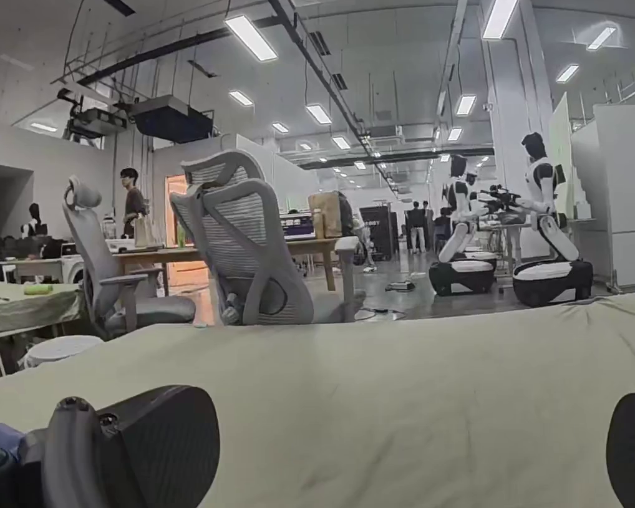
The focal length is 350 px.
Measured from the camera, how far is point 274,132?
27.241ft

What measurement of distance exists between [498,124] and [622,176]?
11.353ft

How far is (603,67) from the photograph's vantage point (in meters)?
5.026

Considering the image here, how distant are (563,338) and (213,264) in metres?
1.117

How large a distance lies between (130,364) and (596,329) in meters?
1.151

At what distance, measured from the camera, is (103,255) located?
5.866 feet

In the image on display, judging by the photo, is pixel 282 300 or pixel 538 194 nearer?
pixel 282 300

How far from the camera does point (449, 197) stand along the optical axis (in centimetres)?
358.8

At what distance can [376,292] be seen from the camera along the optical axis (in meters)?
4.275

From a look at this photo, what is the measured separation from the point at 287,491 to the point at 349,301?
1045 mm

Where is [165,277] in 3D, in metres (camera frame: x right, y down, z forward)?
(-1.281, 0.204, 2.865)

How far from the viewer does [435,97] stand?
7567mm

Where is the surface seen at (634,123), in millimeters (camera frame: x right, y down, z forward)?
(2733, -1150, 2091)

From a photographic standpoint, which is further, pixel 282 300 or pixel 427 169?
pixel 427 169

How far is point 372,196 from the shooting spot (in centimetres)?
805.8

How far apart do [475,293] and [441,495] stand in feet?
11.523

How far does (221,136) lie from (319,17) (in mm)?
3148

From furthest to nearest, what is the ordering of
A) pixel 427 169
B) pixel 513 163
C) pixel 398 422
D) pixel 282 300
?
pixel 427 169 → pixel 513 163 → pixel 282 300 → pixel 398 422

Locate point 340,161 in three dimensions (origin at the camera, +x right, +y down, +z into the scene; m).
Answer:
(0.501, -2.163, 8.130)

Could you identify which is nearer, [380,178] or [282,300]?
[282,300]

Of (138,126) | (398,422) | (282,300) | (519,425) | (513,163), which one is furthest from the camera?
(138,126)

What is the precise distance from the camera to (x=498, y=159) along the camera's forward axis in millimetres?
5356

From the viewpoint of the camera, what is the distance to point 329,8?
5665 mm
